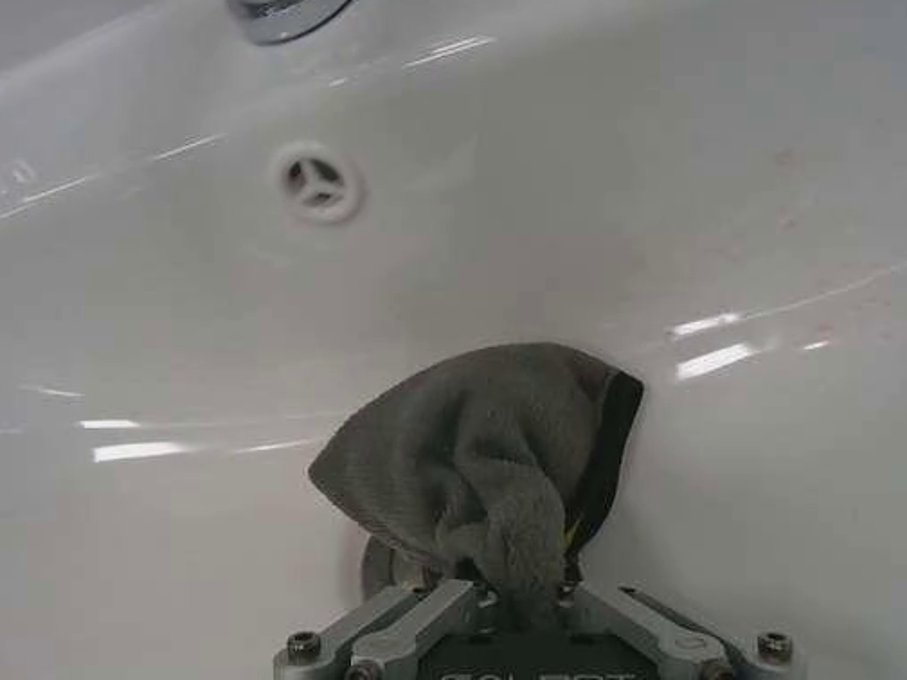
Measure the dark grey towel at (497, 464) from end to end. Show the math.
True size ≈ 8.3 cm
Edges: (370, 405), (606, 515)
Size in pixels = √((606 - 370)² + (515 - 405)²) = 260 px
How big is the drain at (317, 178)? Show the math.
True size ≈ 2.7 cm
Edges: (300, 143), (339, 221)
Size in pixels = √((339 - 300)² + (221 - 143)²) = 87 px
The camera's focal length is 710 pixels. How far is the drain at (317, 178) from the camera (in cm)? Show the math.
Depth = focal length · true size / size in pixels = 710 · 2.7 / 87 = 22.0 cm
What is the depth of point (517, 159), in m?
0.208
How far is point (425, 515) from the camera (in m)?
0.211
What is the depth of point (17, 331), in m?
0.282
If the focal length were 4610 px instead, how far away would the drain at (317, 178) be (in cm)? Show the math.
Depth = focal length · true size / size in pixels = 4610 · 2.7 / 87 = 143.1 cm
